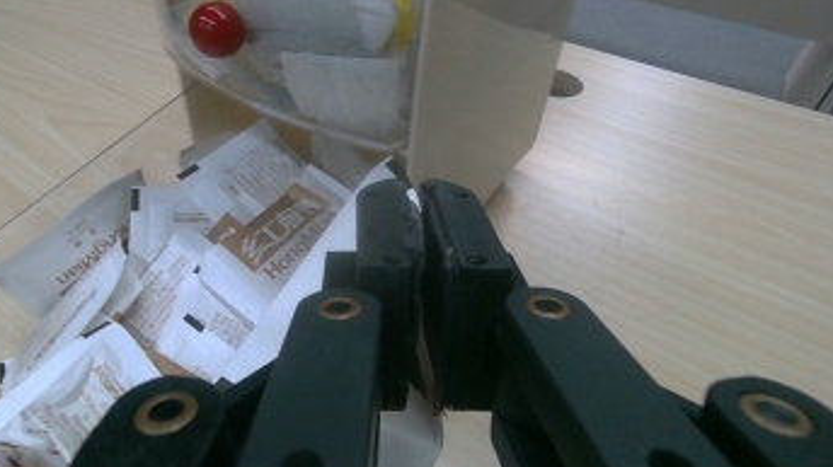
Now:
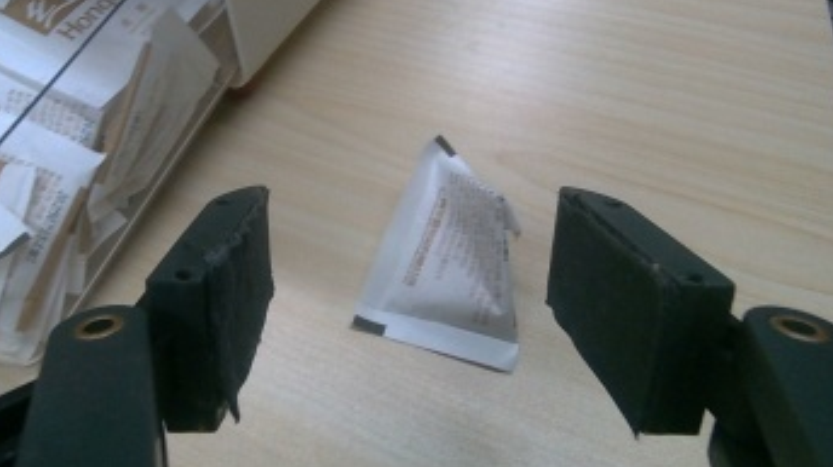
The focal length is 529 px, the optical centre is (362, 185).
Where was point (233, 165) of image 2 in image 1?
hidden
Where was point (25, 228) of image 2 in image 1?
hidden
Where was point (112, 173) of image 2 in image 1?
hidden
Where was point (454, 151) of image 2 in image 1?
hidden
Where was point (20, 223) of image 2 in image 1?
hidden
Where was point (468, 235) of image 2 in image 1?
out of view
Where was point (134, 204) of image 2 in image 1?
hidden
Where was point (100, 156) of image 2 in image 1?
hidden
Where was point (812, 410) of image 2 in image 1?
on the gripper
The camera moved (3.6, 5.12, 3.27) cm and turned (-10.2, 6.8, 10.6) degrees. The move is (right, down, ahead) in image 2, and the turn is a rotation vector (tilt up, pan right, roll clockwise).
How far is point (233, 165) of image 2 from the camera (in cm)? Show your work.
In image 1: hidden, so can't triangulate
Depth ≈ 20.0 cm
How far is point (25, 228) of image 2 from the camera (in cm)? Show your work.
In image 1: hidden, so can't triangulate
Depth ≈ 13.6 cm
